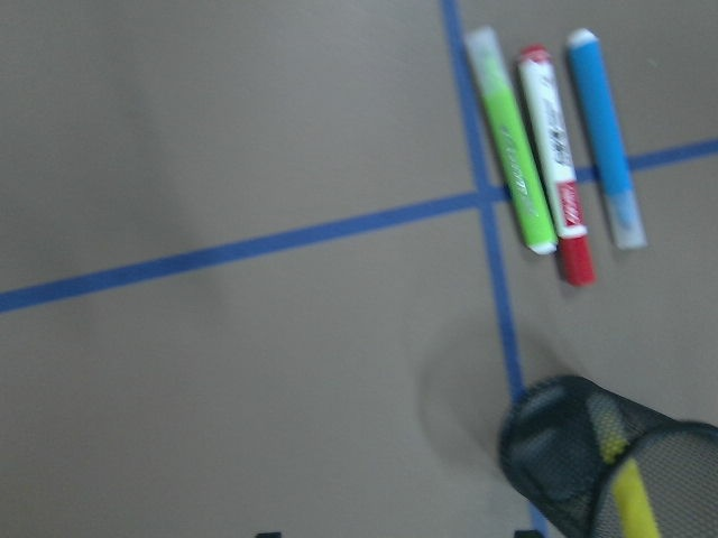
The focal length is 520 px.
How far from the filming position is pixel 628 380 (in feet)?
1.108

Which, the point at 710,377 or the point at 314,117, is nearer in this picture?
the point at 314,117

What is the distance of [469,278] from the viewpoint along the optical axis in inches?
12.33

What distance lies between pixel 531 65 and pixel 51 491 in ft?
1.175

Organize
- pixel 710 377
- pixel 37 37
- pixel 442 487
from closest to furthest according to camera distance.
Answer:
pixel 37 37
pixel 442 487
pixel 710 377

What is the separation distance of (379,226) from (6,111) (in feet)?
0.663

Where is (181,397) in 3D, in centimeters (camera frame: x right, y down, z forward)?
(-9.8, 7.0, 28.6)

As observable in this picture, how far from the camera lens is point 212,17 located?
10.92 inches

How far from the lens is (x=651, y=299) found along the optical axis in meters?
0.337

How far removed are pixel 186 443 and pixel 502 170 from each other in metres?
0.240

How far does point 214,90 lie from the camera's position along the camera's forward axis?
0.918 feet

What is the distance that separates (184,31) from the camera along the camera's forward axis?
0.903 ft

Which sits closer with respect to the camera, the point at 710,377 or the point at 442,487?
the point at 442,487

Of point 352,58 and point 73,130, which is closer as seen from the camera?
point 73,130

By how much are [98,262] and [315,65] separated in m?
0.159

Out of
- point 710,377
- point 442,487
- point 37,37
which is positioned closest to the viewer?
point 37,37

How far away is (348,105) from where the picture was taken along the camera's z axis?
11.55 inches

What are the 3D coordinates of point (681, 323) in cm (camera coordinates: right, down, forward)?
(21.3, 3.5, 34.2)

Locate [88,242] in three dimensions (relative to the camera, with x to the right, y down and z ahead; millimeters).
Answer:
(-142, -15, 273)

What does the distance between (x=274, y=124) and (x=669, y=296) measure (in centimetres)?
27.3

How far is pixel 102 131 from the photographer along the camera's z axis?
27.1cm

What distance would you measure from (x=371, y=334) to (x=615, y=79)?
0.219m

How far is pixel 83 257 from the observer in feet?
0.896
